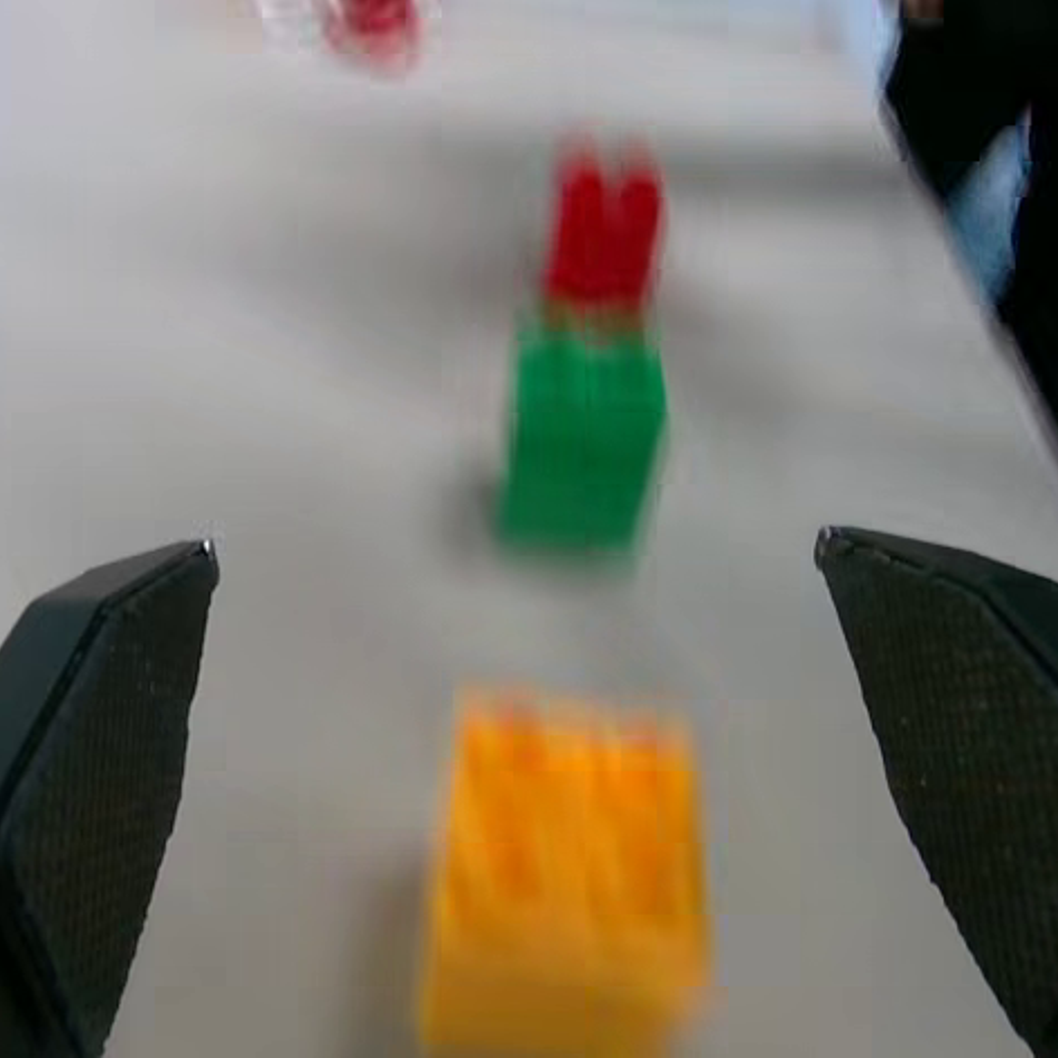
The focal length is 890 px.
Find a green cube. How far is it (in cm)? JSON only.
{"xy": [586, 429], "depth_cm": 17.4}
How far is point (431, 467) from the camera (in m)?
0.211
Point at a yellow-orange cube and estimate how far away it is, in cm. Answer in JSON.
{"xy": [565, 879], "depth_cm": 10.6}
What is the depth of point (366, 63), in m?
0.421
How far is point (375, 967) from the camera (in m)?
0.121
